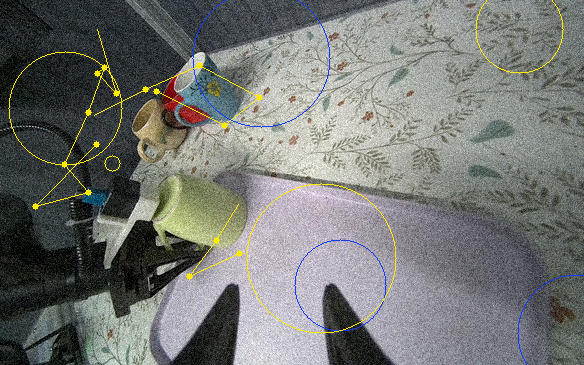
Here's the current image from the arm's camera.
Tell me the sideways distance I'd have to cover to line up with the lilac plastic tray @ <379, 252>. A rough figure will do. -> Right 96 millimetres.
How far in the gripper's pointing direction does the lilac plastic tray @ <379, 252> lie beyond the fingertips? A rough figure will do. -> Around 83 millimetres.
